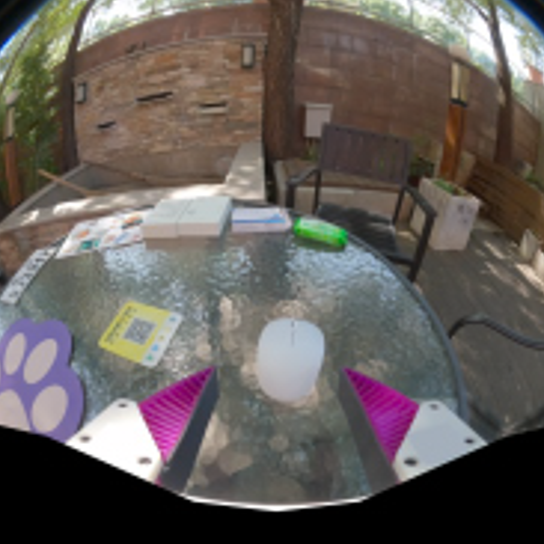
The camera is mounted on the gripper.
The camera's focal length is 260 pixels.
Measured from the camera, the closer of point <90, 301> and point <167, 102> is point <90, 301>.
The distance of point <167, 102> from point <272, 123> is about 129 centimetres.
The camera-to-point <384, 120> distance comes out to 283 centimetres.
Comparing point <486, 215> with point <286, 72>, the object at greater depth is point <486, 215>.
